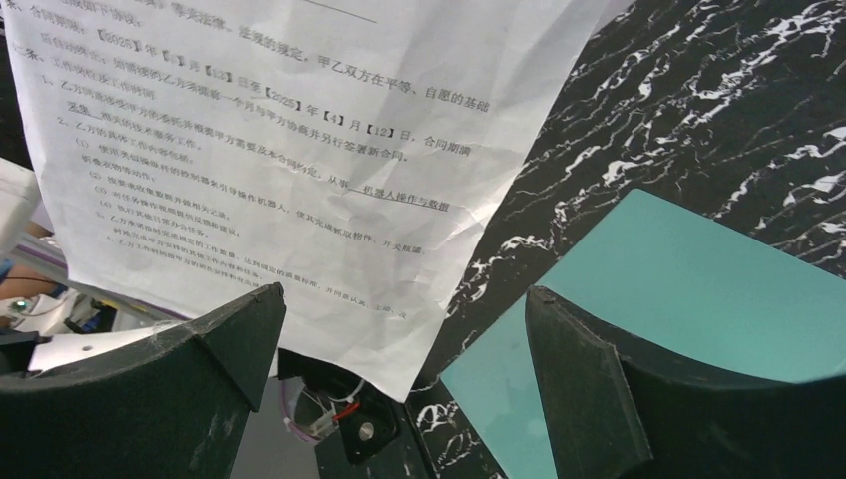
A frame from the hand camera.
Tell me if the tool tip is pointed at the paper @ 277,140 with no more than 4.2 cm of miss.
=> No
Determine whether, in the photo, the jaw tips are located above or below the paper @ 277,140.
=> Below
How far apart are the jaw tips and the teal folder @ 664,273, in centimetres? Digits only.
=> 35.6
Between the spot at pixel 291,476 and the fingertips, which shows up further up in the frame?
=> The fingertips
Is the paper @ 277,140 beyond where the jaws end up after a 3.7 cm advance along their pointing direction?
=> Yes
